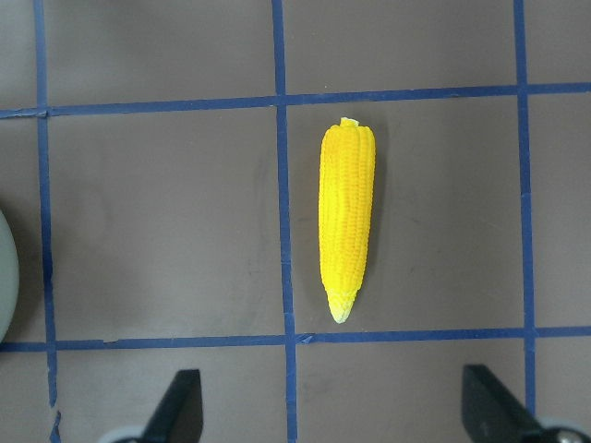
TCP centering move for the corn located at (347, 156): right: 0.030 m and up: 0.093 m
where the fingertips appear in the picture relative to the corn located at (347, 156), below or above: below
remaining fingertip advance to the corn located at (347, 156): 0.224 m
